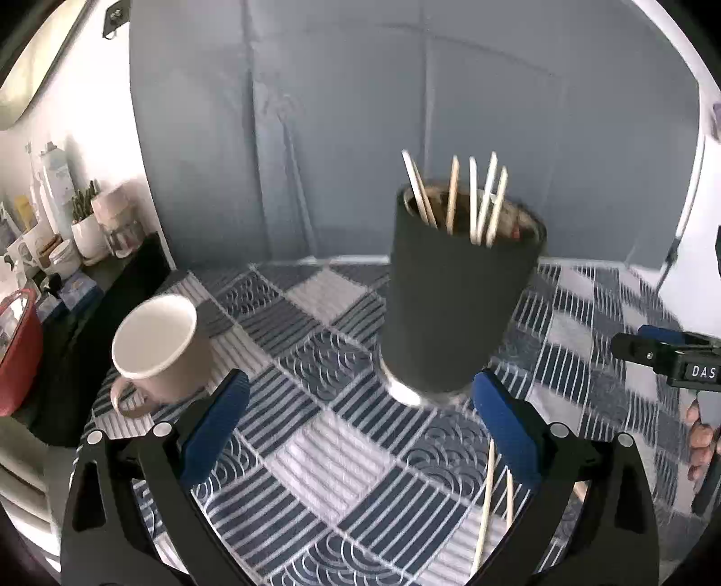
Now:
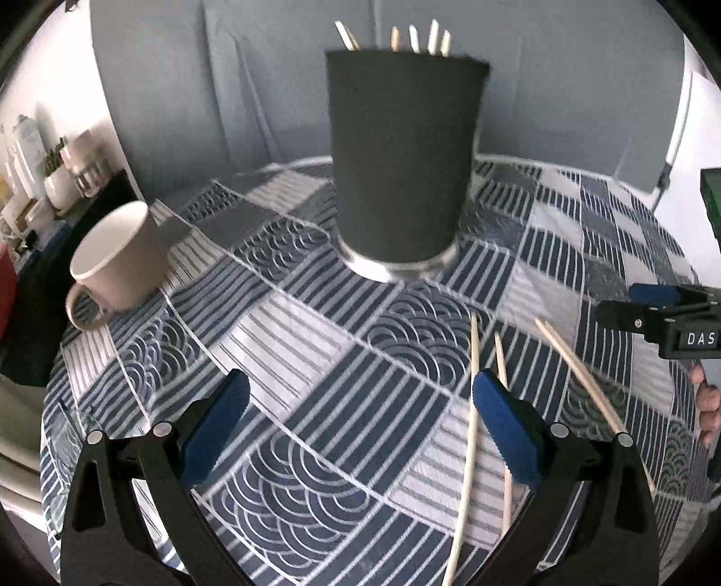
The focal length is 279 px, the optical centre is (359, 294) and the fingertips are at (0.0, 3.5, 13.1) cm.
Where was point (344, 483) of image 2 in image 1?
[384, 568]
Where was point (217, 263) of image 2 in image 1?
[264, 371]
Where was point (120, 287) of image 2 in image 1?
[169, 388]
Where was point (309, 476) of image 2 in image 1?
[357, 564]
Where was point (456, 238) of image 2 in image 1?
[484, 364]
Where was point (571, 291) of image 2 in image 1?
[575, 406]
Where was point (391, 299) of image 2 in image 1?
[427, 425]
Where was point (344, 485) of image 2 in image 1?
[384, 570]
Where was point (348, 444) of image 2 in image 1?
[389, 541]
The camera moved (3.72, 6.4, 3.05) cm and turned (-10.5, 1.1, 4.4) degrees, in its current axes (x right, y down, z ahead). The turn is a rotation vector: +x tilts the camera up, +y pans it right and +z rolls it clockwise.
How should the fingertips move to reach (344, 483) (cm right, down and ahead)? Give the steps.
Same point in image 1: (384, 568)
Lens distortion: too large to triangulate
Estimated depth ~ 12.6 cm
Right of the camera ~ -0.8 cm
Down from the camera ~ 10.3 cm
Offset = (right, down, depth) - fingertips = (-0.8, 10.3, 12.6) - (0.0, 3.5, 13.1) = (-0.8, 6.8, -0.5) cm
Between the fingers? no
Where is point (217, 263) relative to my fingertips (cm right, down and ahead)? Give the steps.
Same point in image 1: (264, 371)
Lens distortion: too large to triangulate
Estimated depth ~ 23.5 cm
Right of the camera ~ -13.2 cm
Down from the camera ~ -2.9 cm
Offset = (right, down, depth) - fingertips = (-13.2, -2.9, 23.5) - (0.0, 3.5, 13.1) = (-13.2, -6.4, 10.4) cm
Between the fingers? no
